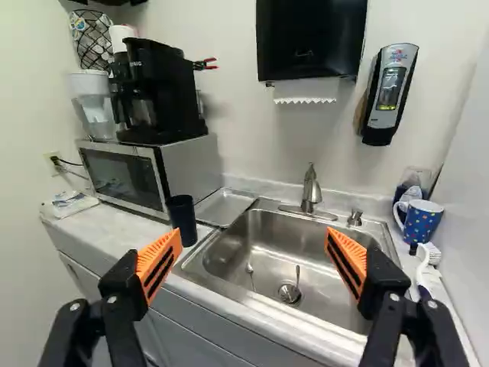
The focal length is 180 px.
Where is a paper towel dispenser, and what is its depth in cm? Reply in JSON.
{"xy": [308, 38], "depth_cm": 45.9}
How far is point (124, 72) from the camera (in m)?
0.575
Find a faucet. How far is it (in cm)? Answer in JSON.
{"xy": [311, 193], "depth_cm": 55.3}
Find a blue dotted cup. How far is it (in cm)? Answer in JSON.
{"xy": [423, 217], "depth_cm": 52.7}
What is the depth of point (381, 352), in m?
0.077
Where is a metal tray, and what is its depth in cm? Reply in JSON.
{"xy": [219, 209], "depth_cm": 80.2}
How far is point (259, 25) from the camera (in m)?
0.488
